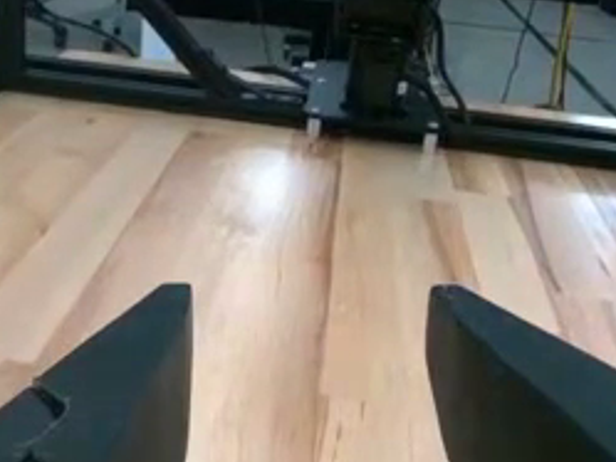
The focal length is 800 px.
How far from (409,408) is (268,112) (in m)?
0.425

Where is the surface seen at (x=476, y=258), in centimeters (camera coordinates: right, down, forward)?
(11.3, 1.8, 55.5)

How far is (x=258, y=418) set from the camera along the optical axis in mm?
374

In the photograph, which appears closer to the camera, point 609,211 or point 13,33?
point 609,211

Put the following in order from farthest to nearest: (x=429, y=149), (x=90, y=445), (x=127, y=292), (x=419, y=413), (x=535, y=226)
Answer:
(x=429, y=149)
(x=535, y=226)
(x=127, y=292)
(x=419, y=413)
(x=90, y=445)

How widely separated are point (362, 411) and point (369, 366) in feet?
0.126

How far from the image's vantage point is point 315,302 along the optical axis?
47.5cm

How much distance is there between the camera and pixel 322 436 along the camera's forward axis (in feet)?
1.214

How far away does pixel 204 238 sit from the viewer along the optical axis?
52.9cm

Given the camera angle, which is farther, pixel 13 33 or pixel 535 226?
pixel 13 33

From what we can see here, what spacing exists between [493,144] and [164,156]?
0.313 metres

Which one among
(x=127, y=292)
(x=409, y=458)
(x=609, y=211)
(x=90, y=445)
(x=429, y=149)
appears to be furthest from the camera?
(x=429, y=149)

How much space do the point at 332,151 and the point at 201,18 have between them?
0.542 meters

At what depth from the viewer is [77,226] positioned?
52.4 cm

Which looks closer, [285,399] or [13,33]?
[285,399]

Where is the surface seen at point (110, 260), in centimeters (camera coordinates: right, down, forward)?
(-12.2, 1.8, 48.5)

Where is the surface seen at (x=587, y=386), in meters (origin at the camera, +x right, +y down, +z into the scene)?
(0.026, 0.014, 0.078)

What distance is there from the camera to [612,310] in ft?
1.688

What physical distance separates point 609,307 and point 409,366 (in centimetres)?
16.3

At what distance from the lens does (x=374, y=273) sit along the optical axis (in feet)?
1.697

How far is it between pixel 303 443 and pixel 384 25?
45.7cm

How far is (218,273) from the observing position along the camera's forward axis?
49.0 centimetres

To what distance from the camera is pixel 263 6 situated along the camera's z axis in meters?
1.153
